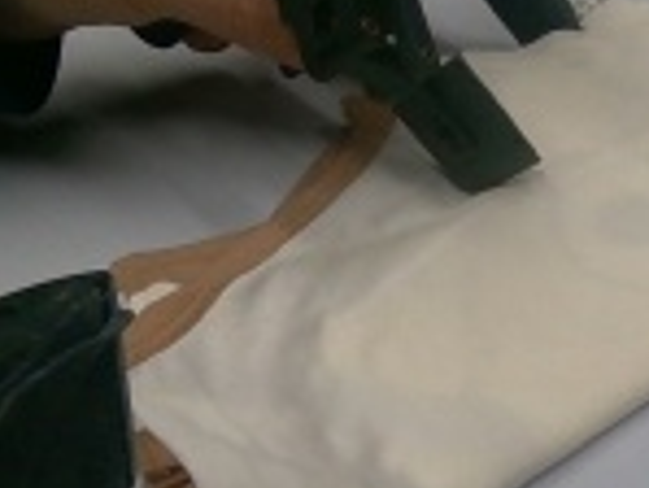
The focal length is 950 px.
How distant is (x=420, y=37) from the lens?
252mm

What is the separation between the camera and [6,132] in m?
0.339

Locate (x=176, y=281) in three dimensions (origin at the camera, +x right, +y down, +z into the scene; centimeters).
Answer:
(-3.8, 1.0, 26.2)

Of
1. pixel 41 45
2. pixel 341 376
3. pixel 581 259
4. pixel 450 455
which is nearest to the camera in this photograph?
pixel 450 455

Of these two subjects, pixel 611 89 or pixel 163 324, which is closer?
pixel 163 324

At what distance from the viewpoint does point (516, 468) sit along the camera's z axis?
0.203m

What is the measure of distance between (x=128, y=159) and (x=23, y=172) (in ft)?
0.105

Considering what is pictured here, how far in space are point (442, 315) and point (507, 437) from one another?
0.044 meters

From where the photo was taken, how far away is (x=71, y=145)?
329mm

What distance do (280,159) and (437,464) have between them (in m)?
0.133

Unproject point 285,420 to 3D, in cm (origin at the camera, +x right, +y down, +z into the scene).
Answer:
(-0.8, 4.0, 22.2)

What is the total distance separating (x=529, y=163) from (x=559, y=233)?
0.071 ft

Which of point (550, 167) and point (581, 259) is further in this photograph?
point (550, 167)

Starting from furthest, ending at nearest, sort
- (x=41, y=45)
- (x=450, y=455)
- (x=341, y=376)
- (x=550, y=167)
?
(x=41, y=45) > (x=550, y=167) > (x=341, y=376) > (x=450, y=455)

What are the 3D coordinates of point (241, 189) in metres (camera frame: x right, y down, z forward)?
(-0.024, -0.017, 0.300)

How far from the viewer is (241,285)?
0.848 feet

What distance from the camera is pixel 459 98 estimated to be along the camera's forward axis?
256mm

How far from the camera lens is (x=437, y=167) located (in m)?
0.290

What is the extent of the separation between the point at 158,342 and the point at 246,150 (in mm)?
90

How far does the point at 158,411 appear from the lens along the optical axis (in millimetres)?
224

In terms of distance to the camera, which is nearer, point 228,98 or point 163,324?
point 163,324

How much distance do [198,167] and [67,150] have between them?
4.7 cm

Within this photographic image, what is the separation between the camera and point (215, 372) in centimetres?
23.7
